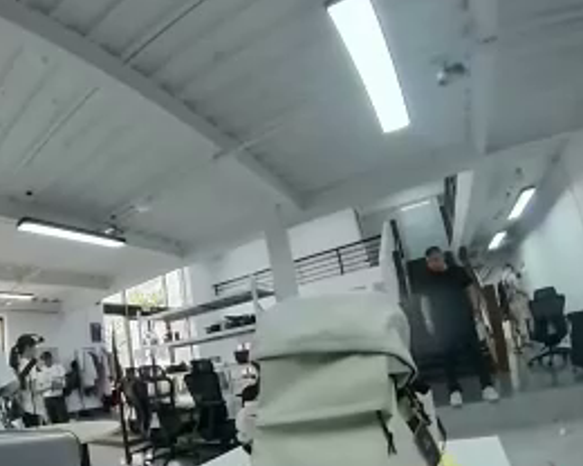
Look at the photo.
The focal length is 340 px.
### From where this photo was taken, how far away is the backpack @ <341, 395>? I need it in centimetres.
Measured from the camera, the backpack @ <341, 395> is 51.0cm away.

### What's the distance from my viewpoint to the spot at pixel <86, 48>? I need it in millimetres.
From the lens, the spot at pixel <86, 48> is about 1605mm away.

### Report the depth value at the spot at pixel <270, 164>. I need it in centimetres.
Looking through the camera, the spot at pixel <270, 164> is about 341.3cm away.

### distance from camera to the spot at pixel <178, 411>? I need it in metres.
Measured from the camera, the spot at pixel <178, 411> is 2.934m away.

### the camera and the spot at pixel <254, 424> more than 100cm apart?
no

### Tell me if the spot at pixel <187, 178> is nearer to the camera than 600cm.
yes

